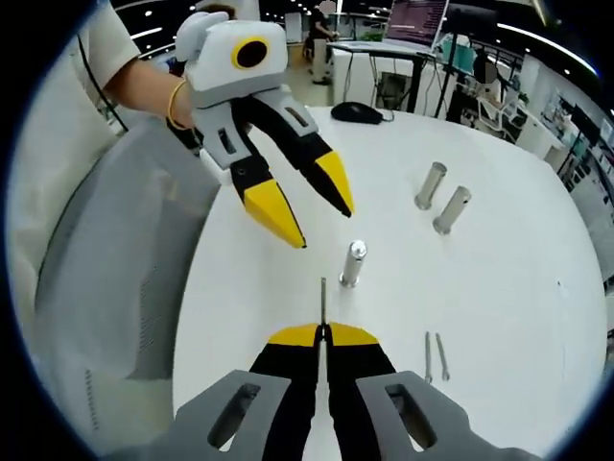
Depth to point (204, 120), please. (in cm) approx. 11.3 centimetres
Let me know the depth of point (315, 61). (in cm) approx. 255.3 centimetres
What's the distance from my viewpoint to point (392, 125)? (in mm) approx. 372 millimetres
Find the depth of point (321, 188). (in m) approx. 0.147 metres
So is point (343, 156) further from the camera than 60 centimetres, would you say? no
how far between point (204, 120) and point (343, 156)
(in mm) approx. 230 millimetres
